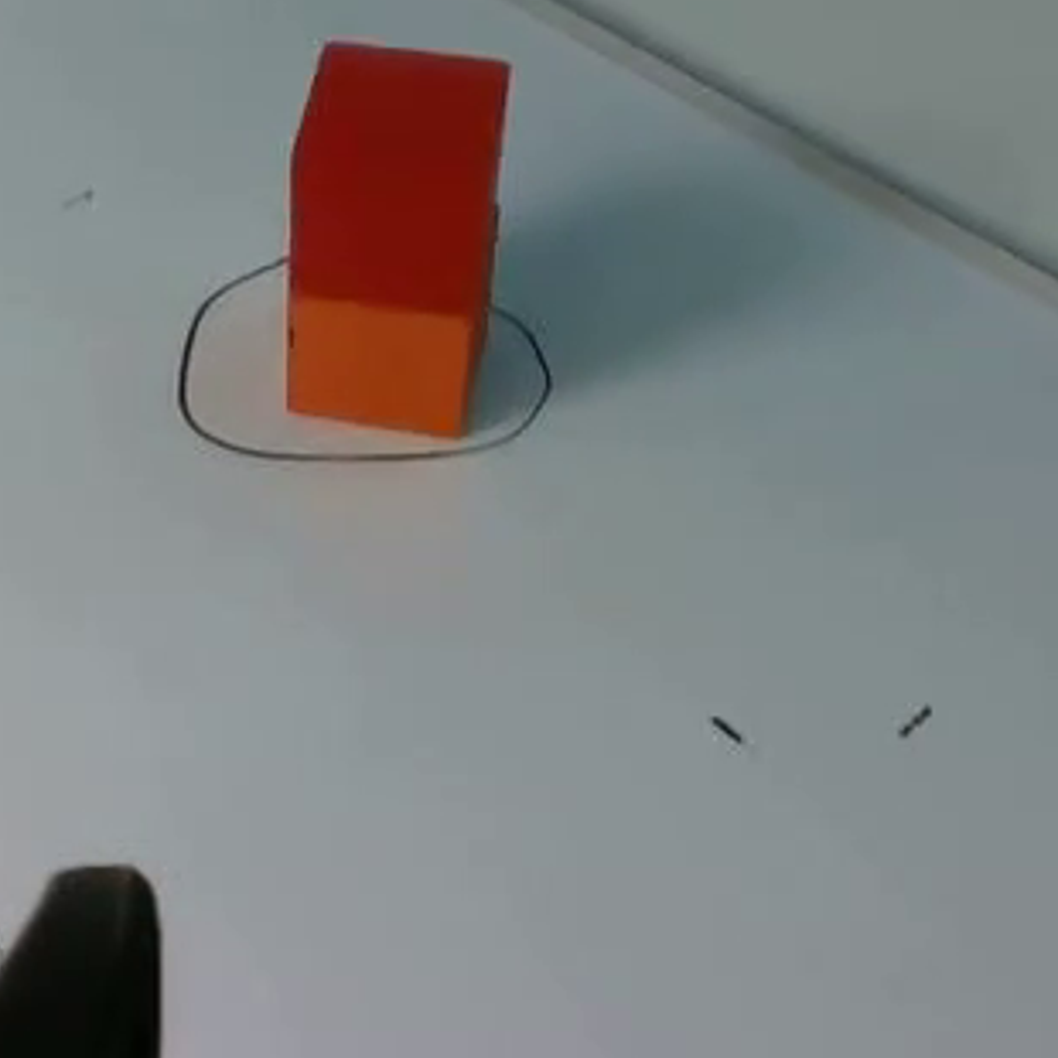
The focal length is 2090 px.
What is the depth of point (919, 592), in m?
0.550
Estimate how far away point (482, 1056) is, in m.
0.458
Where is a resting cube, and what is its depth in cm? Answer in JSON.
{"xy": [397, 145], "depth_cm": 52.5}
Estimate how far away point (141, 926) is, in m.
0.107
